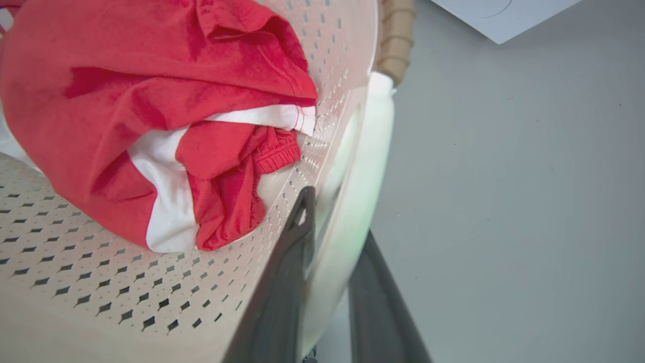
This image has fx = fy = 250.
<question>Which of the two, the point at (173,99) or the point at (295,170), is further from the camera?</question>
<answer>point at (295,170)</answer>
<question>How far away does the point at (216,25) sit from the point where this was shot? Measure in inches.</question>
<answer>6.8</answer>
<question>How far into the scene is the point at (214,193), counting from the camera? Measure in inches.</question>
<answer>7.5</answer>
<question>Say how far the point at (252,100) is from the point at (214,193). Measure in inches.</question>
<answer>3.0</answer>
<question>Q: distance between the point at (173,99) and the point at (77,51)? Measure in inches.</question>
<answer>2.5</answer>
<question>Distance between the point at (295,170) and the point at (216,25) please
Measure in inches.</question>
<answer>4.7</answer>
